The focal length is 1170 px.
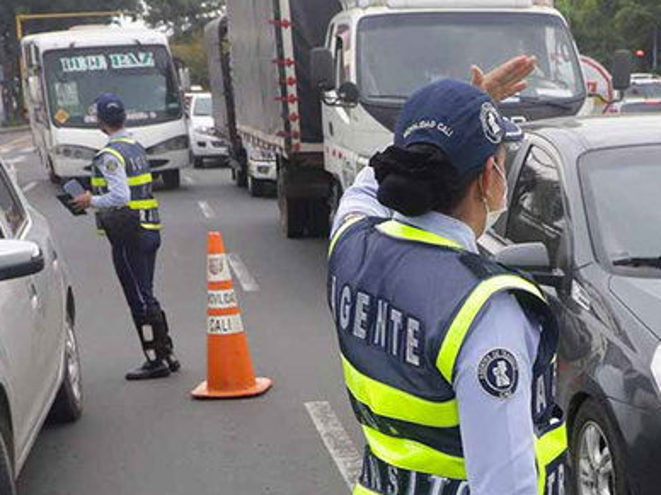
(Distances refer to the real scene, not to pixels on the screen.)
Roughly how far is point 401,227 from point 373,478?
46 centimetres

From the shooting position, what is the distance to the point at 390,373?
1976 mm

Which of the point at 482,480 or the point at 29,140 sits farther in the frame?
the point at 29,140

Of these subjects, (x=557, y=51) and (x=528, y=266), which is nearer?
(x=528, y=266)

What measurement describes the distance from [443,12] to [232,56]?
24.7 ft

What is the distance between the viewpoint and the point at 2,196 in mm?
6217

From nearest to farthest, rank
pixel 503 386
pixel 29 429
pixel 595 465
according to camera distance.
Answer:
pixel 503 386, pixel 595 465, pixel 29 429

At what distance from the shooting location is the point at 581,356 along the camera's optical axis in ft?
14.3

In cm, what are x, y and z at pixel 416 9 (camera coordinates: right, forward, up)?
(80, 1089, 223)

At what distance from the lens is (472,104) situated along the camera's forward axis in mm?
1998

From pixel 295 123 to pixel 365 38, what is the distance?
6.73 feet

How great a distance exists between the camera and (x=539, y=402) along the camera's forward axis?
1.99 meters

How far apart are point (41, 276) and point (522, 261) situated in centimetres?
262

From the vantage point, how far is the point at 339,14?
38.3ft

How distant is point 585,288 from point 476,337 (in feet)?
9.16

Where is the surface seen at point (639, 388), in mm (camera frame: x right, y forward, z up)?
(1049, 3896, -481)

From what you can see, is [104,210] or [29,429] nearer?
[29,429]

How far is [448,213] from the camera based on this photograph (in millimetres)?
2029

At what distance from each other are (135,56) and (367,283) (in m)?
20.6

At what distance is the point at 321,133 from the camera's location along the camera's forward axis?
498 inches

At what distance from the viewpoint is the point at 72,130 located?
21046 millimetres

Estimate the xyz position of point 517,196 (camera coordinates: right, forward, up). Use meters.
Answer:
(0.92, 5.71, 0.25)

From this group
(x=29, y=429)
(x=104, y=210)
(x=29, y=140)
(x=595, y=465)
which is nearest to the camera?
(x=595, y=465)
